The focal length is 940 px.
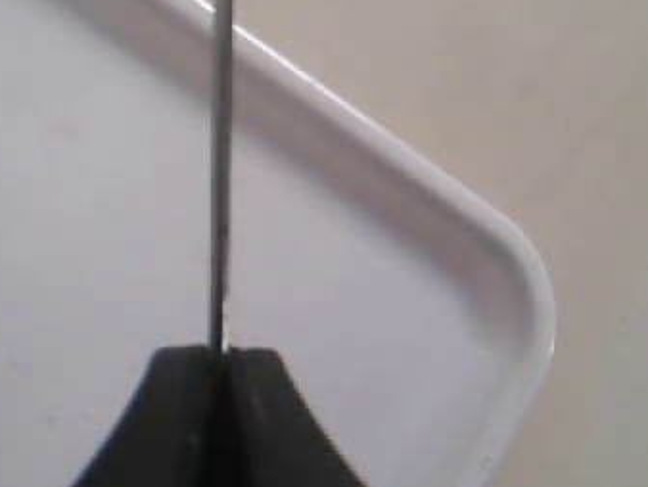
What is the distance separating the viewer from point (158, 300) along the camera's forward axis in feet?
0.73

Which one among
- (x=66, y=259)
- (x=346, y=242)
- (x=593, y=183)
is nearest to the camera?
(x=66, y=259)

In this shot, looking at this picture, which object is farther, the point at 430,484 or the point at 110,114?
the point at 430,484

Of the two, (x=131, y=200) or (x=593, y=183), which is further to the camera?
(x=593, y=183)

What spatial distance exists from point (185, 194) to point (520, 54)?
0.10 meters

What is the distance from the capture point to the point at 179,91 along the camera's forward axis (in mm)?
221

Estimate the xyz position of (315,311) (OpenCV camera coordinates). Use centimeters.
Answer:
(-0.2, 1.7, 23.9)

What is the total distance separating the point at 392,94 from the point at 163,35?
61 mm

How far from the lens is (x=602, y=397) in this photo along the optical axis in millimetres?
272

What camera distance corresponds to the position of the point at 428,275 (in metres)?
0.25

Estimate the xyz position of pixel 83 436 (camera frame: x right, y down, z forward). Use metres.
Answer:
(-0.056, 0.045, 0.221)

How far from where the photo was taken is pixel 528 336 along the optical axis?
0.26m

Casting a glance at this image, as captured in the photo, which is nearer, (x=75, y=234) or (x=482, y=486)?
(x=75, y=234)

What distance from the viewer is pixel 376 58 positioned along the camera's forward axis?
24.0 centimetres

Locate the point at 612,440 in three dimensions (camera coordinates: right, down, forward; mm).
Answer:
(77, 52, 274)

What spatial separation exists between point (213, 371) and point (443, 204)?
14.4cm

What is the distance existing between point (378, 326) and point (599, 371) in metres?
0.07

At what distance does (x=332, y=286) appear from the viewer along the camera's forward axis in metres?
0.24

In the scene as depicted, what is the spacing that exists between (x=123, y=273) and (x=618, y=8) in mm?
151

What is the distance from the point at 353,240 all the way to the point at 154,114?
0.06 metres

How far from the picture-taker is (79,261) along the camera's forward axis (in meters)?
0.22

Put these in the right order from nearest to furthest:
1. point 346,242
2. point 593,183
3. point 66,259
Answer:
point 66,259
point 346,242
point 593,183

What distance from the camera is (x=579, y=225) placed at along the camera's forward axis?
0.869 feet
